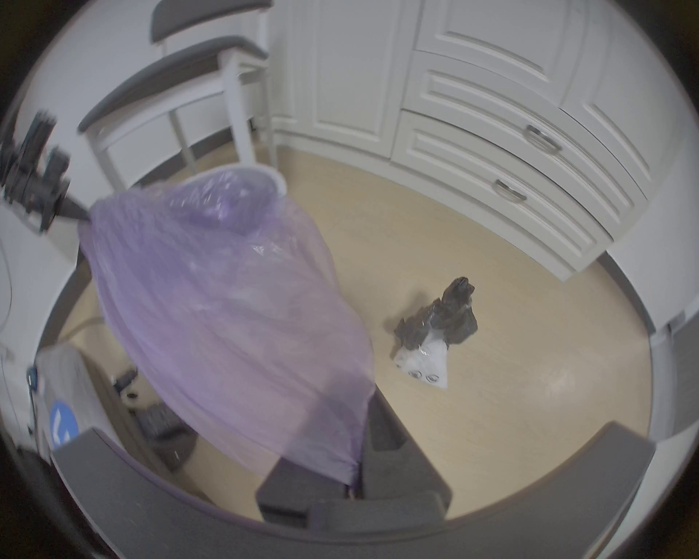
**Question:** Tell me whether point (482, 240) is closer to the camera than point (253, 179). True or false?
**Answer:** false

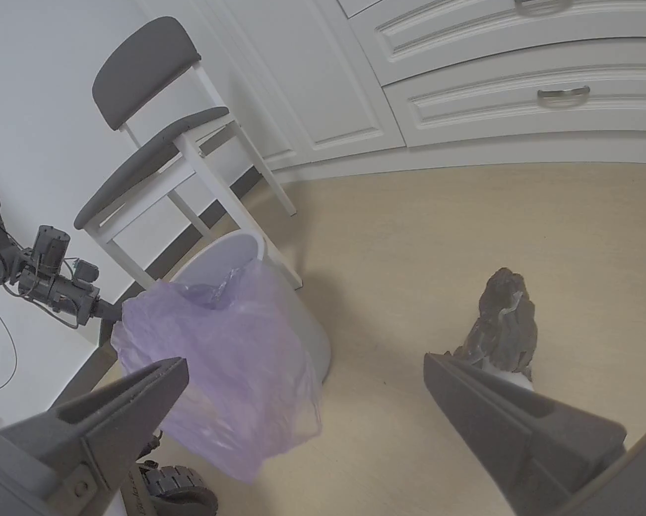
**Question:** Tell me whether point (324, 331) is closer to the camera than point (447, 377). True or false?
**Answer:** false

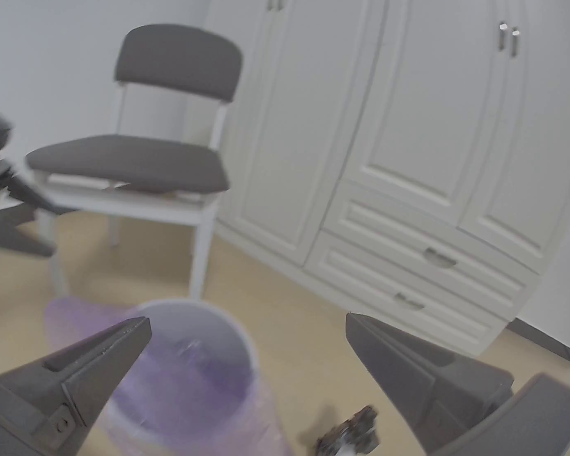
**Question:** Tell me whether point (353, 104) is closer to the camera than point (233, 323). True or false?
**Answer:** false

